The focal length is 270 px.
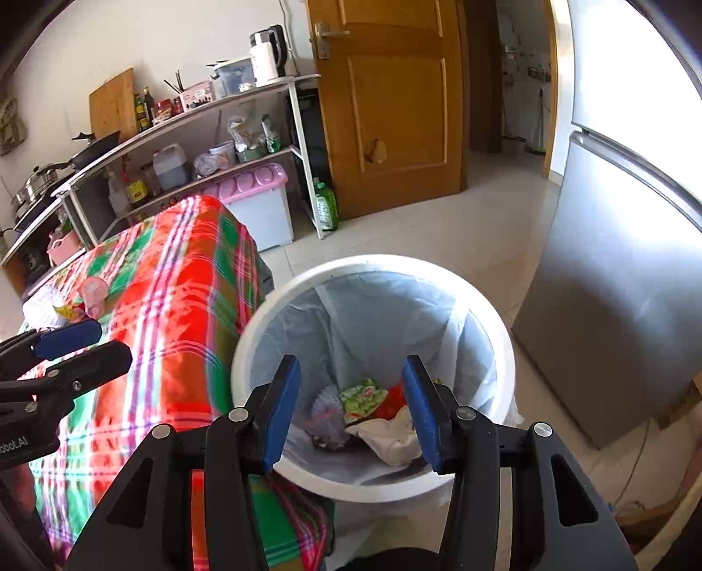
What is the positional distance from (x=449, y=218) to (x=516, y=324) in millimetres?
760

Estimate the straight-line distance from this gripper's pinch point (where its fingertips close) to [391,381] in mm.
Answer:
252

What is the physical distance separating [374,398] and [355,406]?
27mm

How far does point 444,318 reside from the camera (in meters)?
0.282

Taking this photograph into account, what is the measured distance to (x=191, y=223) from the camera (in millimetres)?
351

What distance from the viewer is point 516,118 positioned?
207.9 cm

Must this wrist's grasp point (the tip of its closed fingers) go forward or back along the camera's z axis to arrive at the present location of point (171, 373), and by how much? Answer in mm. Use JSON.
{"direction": "forward", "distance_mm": 35}

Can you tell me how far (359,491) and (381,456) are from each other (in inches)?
4.81

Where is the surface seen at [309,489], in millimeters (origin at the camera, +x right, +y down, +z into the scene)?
(-25, 126, 142)

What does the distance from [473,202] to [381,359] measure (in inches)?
54.48

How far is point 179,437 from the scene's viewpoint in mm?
66

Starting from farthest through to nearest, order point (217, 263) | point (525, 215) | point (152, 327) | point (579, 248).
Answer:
point (525, 215) → point (579, 248) → point (217, 263) → point (152, 327)

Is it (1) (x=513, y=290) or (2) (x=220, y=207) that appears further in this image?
(1) (x=513, y=290)

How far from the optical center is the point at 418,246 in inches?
44.19

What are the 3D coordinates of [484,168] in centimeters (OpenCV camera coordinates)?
(110.1, -103.6, 182.7)

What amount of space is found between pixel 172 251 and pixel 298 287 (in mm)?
183

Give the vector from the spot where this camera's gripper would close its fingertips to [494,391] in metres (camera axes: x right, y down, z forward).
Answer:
(0.113, 0.038, 0.052)

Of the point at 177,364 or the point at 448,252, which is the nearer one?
the point at 177,364

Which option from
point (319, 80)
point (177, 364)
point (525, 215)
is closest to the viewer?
point (177, 364)

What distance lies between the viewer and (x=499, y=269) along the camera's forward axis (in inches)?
38.15

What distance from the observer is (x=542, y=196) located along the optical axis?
1.459m

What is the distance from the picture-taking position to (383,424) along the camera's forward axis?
28.4cm

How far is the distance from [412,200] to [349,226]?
395 millimetres

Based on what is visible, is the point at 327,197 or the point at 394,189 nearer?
the point at 327,197

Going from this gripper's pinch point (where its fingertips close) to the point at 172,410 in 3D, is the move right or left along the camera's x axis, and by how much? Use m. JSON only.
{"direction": "left", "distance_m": 0.121}

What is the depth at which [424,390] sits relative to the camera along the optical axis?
3.55 inches

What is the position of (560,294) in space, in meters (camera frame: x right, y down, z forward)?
(0.483, -0.002, 0.480)
